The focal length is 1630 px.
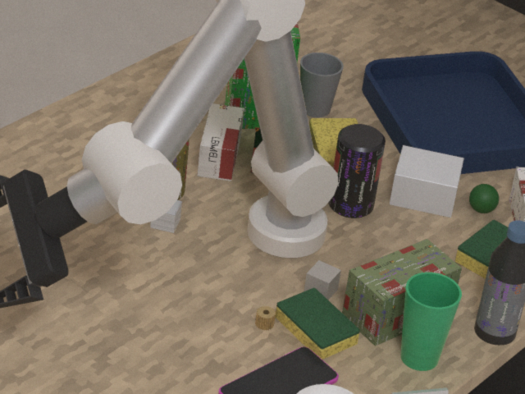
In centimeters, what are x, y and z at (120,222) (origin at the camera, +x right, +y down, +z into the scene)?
(-19.6, 3.4, 224.2)

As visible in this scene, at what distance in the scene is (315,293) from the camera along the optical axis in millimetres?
2122

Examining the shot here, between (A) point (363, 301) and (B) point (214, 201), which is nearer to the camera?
(A) point (363, 301)

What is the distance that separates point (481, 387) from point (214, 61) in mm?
1545

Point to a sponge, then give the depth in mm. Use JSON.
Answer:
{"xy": [317, 323], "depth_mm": 2075}

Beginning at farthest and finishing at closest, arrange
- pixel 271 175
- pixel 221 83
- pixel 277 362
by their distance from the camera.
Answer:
1. pixel 271 175
2. pixel 277 362
3. pixel 221 83

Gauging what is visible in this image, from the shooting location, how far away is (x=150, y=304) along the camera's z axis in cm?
211.1

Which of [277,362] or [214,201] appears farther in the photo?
[214,201]

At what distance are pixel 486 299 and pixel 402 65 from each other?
61.0cm

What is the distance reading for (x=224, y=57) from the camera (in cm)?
190.5

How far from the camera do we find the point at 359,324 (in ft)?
6.899

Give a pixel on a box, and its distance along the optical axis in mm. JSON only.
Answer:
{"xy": [426, 181], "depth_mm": 2298}

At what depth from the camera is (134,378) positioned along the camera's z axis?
1999mm

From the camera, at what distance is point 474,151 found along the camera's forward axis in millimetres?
2398

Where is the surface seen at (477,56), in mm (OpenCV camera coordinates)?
(347, -227, 2623)

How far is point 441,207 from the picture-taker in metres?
2.317

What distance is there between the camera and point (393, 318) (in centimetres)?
207.9

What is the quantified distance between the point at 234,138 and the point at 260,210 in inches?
5.71

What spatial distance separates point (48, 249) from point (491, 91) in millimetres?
963
